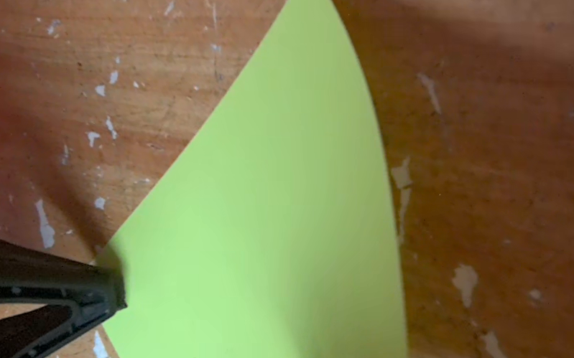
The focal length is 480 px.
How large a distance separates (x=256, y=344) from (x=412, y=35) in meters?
0.093

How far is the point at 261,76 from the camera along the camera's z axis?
0.139m

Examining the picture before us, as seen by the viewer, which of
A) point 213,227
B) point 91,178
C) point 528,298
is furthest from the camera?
point 91,178

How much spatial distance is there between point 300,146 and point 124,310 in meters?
0.095

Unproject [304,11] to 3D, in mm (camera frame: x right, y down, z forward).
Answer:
(4, -41, 131)

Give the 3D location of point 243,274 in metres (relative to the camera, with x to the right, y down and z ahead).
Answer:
(-0.014, 0.027, 0.146)

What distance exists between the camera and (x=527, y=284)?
0.111 meters

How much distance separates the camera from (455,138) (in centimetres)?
11.6

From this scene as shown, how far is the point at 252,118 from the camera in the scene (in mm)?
141

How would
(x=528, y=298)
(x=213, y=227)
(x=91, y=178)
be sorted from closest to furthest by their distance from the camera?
1. (x=528, y=298)
2. (x=213, y=227)
3. (x=91, y=178)

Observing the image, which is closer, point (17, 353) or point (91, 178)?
point (17, 353)

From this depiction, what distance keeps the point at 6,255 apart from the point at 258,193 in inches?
3.49

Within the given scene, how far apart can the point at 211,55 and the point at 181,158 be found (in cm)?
3.2

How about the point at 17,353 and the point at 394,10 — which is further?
the point at 17,353

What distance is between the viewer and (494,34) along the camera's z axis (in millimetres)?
110

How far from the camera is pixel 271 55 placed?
13.7cm

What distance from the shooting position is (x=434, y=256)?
121mm

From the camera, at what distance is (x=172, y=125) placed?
0.160 m

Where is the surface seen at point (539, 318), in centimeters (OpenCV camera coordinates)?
(5.8, 3.0, 11.0)

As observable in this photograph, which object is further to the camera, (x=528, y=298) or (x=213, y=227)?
(x=213, y=227)

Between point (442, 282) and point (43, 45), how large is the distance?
0.544ft

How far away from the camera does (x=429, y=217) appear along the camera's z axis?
12.1 cm
